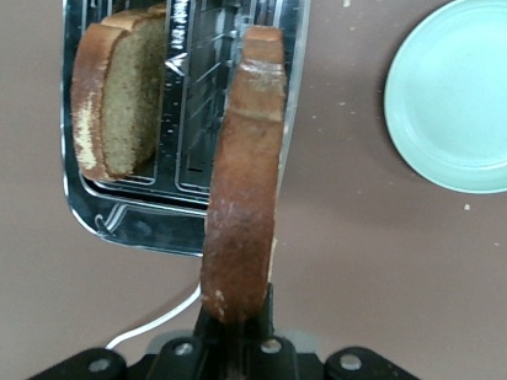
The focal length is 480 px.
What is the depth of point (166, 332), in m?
0.58
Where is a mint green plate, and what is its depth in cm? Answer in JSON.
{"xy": [492, 87], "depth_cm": 46.7}
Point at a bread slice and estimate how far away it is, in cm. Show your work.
Position in the image: (121, 55)
Opposite edges: (118, 12), (118, 178)
Apparent span = 178 - 12 = 166 px
Physical span ≈ 10.5 cm
Distance from the camera = focal length * physical span / apparent span = 480 * 10.5 / 166 = 30.4 cm
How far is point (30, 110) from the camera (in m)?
0.51
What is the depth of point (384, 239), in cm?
53.0
